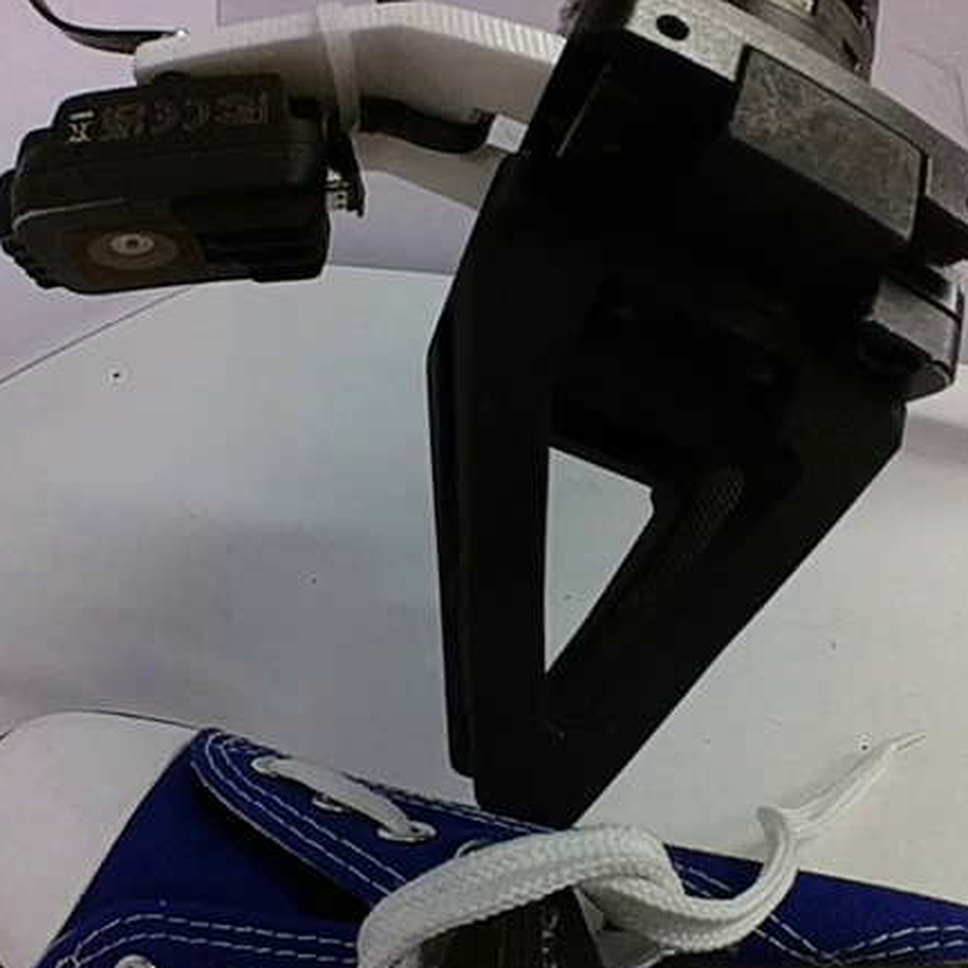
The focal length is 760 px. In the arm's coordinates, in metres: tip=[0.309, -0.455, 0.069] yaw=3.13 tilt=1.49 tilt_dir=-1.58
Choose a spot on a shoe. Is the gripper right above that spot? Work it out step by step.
Shoe: at (178, 899)
Where the gripper would land: (531, 908)
Offset right in the image ≈ -0.059 m
Offset up in the image ≈ 0.006 m
Image right, in the arm's axes = (cos(yaw), sin(yaw)) = (cos(3.13), sin(3.13)) = (-1.000, 0.012)
Image up, in the arm's axes = (-sin(yaw), cos(yaw)) = (-0.012, -1.000)
Move = offset right · image right + offset up · image up = -0.059 · (-1.000, 0.012) + 0.006 · (-0.012, -1.000) = (0.059, -0.007) m
New position = tip + move = (0.309, -0.455) + (0.059, -0.007) = (0.368, -0.462) m
Distance to move = √(0.059² + (-0.007)²) = 0.059 m
Lined up (within 0.02 m)? 0.059 ≥ 0.02, so no
